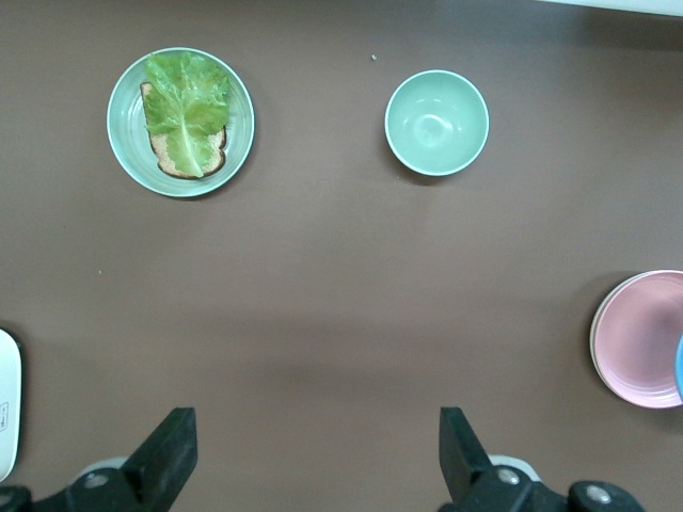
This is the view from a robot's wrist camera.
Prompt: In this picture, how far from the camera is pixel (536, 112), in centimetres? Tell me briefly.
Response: Roughly 58 centimetres from the viewpoint.

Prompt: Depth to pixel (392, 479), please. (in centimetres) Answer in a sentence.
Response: I'd say 61 centimetres.

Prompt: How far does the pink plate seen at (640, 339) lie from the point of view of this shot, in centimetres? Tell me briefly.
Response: Roughly 59 centimetres from the viewpoint.

